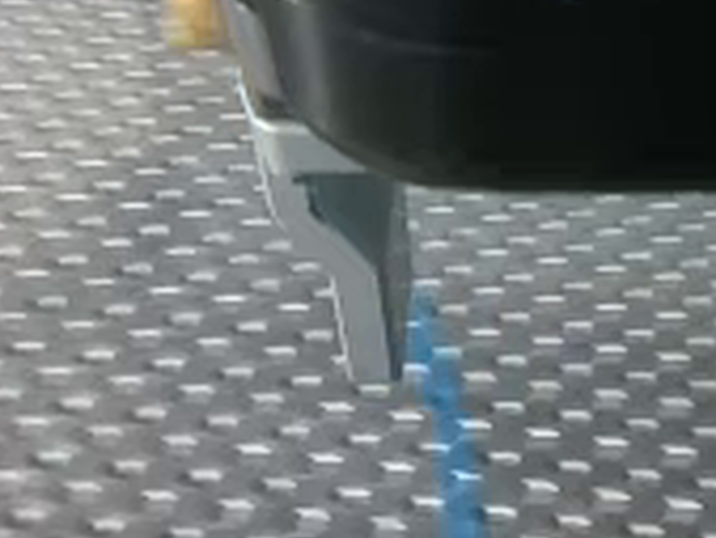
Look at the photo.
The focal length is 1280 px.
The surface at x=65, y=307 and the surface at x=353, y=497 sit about 0.114m from each other.
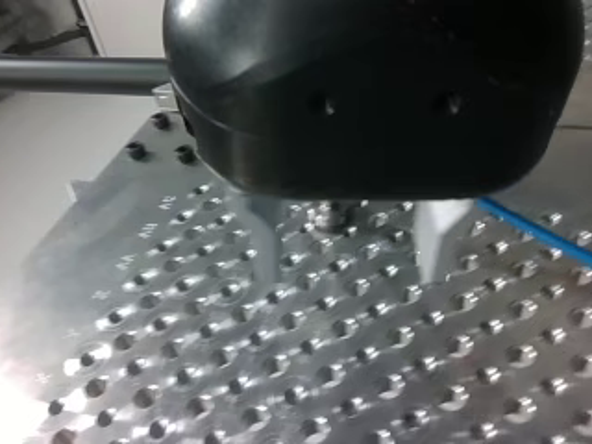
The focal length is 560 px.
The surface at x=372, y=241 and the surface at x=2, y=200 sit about 1.567m from each other.
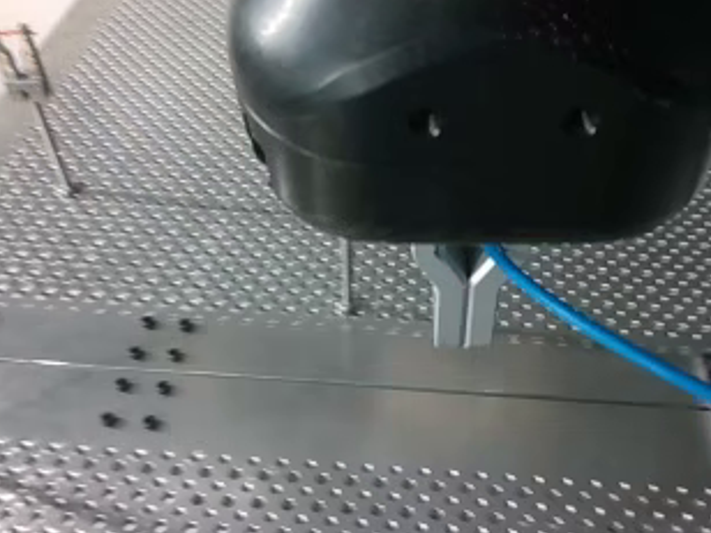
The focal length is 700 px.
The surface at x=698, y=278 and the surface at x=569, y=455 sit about 0.232m from each other.
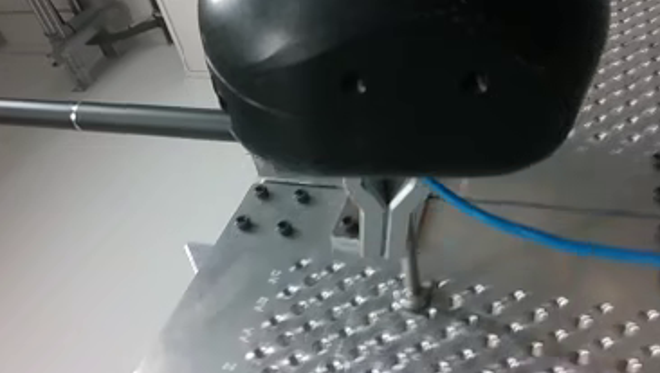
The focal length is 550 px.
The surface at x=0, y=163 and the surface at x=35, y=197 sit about 0.290m from each other.
